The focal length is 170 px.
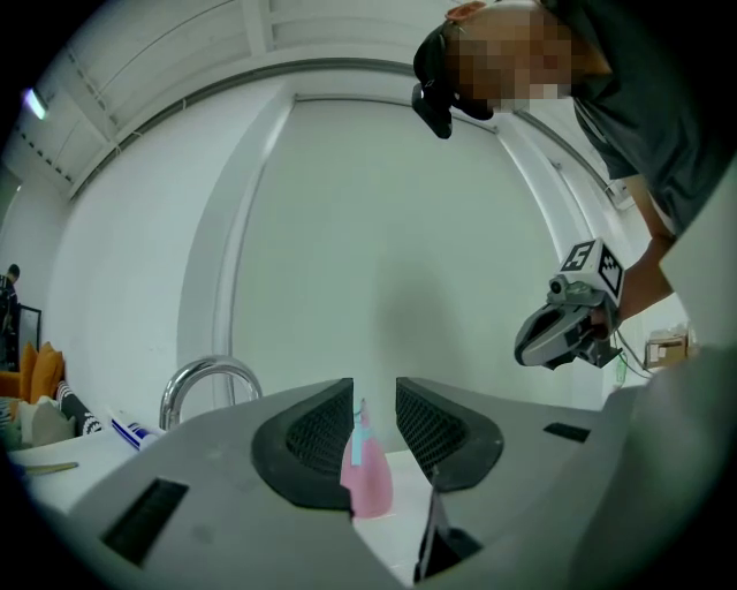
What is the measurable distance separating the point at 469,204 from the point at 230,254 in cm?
89.7

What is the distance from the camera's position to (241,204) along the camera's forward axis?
0.47m

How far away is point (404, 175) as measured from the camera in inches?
24.39

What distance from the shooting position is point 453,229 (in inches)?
22.65

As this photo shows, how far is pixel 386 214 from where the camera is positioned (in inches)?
22.37

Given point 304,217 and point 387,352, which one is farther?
point 304,217

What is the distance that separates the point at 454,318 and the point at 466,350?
0.361 ft

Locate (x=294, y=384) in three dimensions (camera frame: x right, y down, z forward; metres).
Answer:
(-0.214, 0.248, 0.433)

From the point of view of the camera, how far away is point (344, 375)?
1.488 ft

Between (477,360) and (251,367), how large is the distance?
0.69m

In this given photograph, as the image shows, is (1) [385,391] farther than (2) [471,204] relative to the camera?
No

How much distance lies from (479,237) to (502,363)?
46.0 centimetres

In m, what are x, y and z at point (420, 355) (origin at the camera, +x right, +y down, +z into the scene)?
(0.145, 0.173, 0.478)

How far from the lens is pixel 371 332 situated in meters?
0.48

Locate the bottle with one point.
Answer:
(365, 467)

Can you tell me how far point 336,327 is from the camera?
1.570 ft

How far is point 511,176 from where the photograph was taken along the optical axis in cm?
70.8
